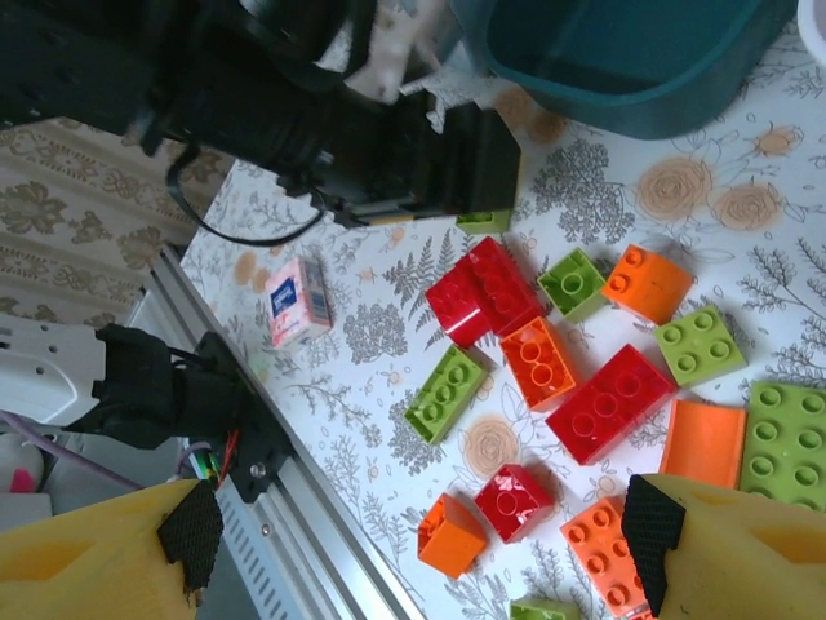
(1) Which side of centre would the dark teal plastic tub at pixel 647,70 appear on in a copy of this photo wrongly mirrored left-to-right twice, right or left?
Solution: Right.
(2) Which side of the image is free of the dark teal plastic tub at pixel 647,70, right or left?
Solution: Left.
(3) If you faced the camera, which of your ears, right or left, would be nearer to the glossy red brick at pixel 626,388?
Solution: Left.
